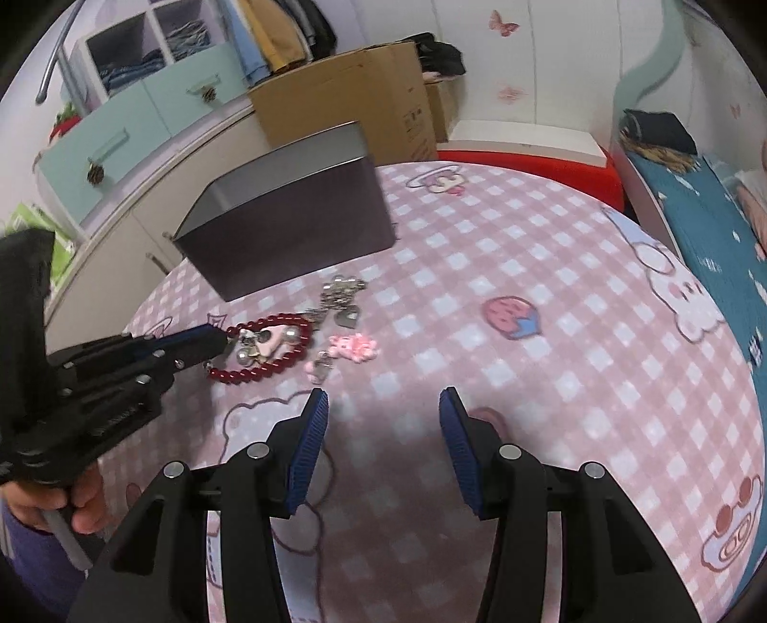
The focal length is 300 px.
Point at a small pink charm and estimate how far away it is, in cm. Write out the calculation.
Location: (358, 347)
Opposite edges: (327, 351), (377, 346)
Apparent span = √((377 - 327)² + (351 - 346)²) = 50 px
Physical span ≈ 2.7 cm
Distance = focal length · physical span / apparent span = 300 · 2.7 / 50 = 16.2 cm
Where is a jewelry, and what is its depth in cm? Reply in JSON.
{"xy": [264, 368], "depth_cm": 15.8}
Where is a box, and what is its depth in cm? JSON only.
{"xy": [374, 87], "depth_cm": 55.4}
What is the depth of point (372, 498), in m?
0.110
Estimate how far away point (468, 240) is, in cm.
18.4
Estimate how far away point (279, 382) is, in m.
0.156
